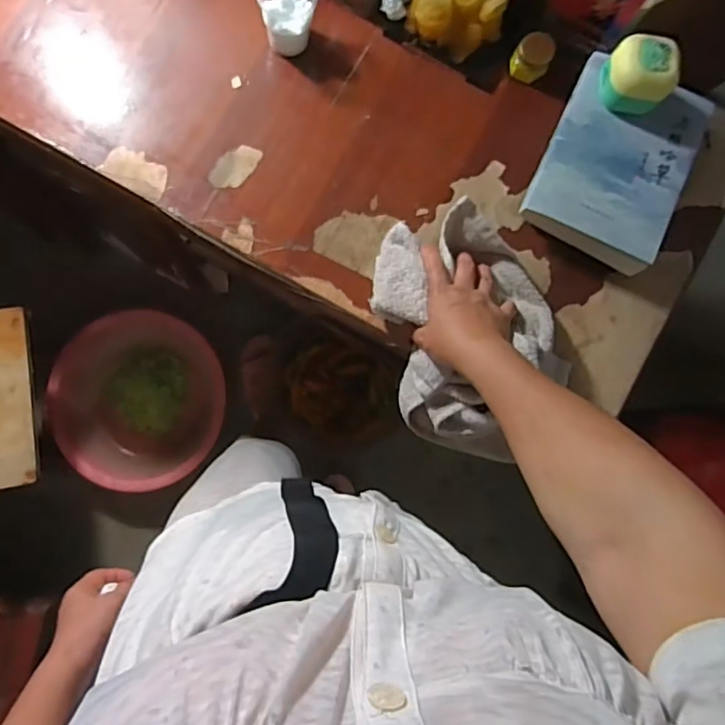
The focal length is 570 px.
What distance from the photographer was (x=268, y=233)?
0.626 meters

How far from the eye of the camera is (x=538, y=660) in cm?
24.0

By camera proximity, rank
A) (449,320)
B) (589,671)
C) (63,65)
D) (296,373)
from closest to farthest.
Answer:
(589,671) < (449,320) < (63,65) < (296,373)

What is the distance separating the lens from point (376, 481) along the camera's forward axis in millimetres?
1276

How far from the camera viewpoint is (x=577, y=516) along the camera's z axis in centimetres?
37.0

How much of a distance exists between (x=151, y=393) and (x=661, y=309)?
0.983 metres

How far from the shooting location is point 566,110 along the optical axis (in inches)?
25.55

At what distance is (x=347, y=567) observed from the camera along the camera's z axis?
345mm

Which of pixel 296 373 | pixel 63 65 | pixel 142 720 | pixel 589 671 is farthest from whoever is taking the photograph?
pixel 296 373

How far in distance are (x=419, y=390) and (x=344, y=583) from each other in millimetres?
287

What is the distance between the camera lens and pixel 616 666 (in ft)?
0.821

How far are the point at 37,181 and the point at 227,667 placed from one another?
1178 millimetres

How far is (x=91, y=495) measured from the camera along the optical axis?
1.214 metres

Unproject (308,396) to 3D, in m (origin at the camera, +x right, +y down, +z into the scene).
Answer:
(-0.123, 0.074, 1.249)

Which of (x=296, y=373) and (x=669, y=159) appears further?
(x=296, y=373)

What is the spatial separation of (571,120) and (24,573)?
1296 mm

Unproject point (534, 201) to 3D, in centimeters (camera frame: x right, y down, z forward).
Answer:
(17.6, -16.7, 61.2)

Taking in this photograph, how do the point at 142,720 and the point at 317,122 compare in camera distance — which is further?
the point at 317,122

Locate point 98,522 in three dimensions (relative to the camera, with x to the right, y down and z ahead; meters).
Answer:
(-0.590, 0.356, 1.207)

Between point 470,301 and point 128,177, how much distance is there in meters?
0.394

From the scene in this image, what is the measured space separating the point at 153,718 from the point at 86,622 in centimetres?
32.6

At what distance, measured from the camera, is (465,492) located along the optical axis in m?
1.231

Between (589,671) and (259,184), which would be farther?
(259,184)
